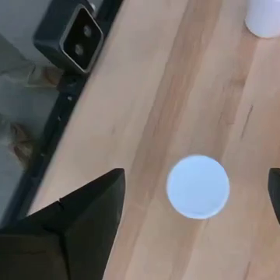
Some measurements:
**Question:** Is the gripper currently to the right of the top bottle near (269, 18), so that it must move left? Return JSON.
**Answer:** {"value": false}

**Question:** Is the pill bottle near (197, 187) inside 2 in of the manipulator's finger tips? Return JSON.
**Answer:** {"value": true}

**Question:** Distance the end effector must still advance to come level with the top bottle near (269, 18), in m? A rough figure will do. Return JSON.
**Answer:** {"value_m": 0.14}

